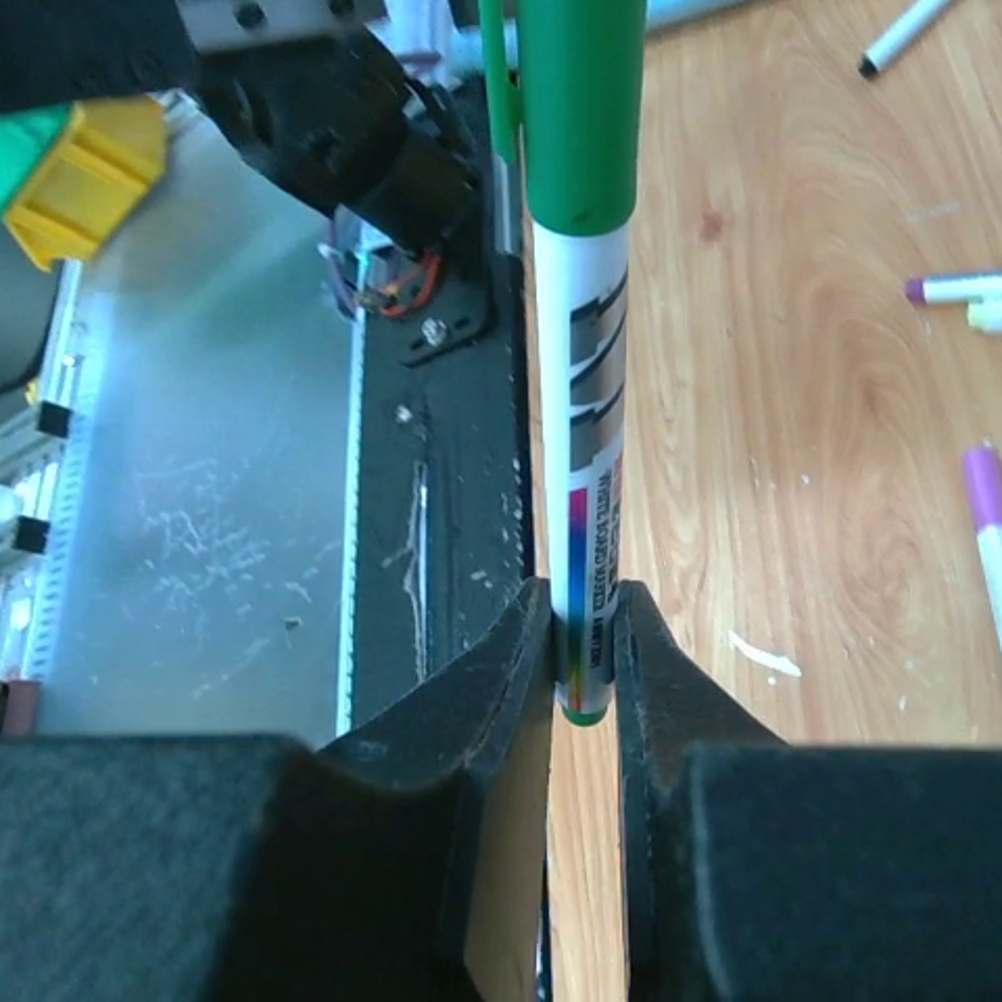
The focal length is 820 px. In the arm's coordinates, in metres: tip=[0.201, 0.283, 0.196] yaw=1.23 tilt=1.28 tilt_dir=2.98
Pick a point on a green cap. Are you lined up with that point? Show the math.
Green cap: at (575, 103)
Where the gripper would land, going straight down: (858, 702)
Offset right in the image ≈ 0.048 m (as if seen from straight overhead; perspective puts the point's pixel left of the landing spot)
Offset up in the image ≈ 0.023 m
Image right, in the arm's axes = (cos(yaw), sin(yaw)) = (cos(1.23), sin(1.23)) = (0.334, 0.942)
Image up, in the arm's axes = (-sin(yaw), cos(yaw)) = (-0.942, 0.334)
Move = offset right × image right + offset up × image up = 0.048 × (0.334, 0.942) + 0.023 × (-0.942, 0.334) = (-0.006, 0.053) m
Target = tip + move = (0.201, 0.283) + (-0.006, 0.053) = (0.195, 0.336) m
Length of the move = √((-0.006)² + 0.053²) = 0.053 m
Lined up (within 0.02 m)? 0.053 ≥ 0.02, so no
